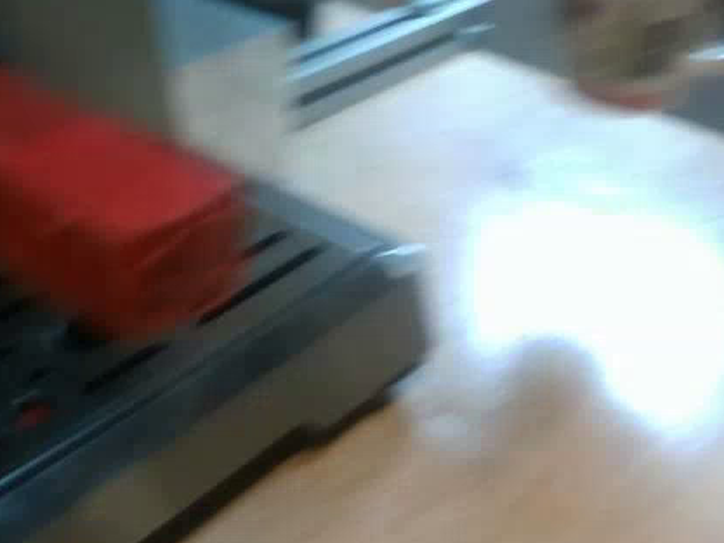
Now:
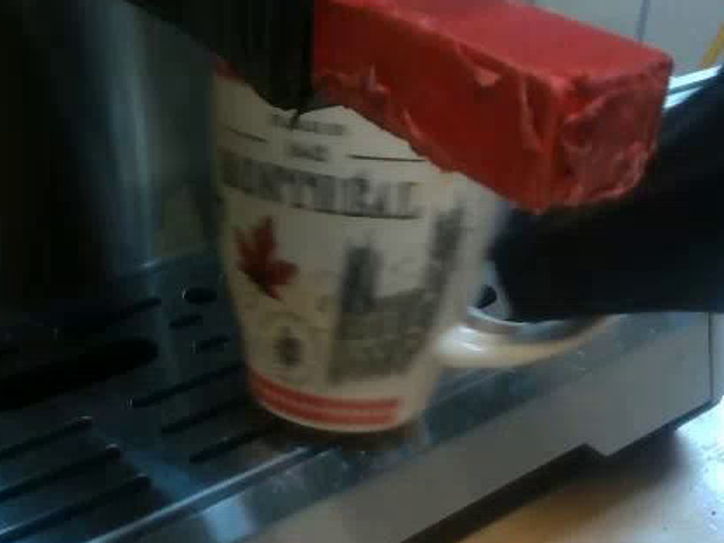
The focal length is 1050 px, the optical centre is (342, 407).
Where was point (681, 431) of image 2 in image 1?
[398, 388]
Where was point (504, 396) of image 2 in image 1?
[217, 391]
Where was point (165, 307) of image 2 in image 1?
out of view
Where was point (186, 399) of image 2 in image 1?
out of view
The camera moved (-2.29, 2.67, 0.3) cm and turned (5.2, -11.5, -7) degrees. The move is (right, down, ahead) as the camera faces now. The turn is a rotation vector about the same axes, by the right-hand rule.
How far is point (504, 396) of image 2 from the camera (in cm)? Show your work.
In image 1: (217, 391)
Lens distortion: small
Without the rotation = (217, 391) rotated by (-5.2, 11.5, 7) degrees = (425, 484)
Disparity in y = 484 - 396 = 88 px
Pixels from centre = 484 - 407 = 77 px
Depth = (focal length * move down - pixels from centre * move ahead) / disparity = (1050 * 2.67 - 77 * 0.3) / 88 = (2803.5 - 23.1) / 88 = 2780.4 / 88 = 31.6 cm
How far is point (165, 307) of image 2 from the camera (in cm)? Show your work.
In image 1: out of view, so can't triangulate
Depth ≈ 34.4 cm
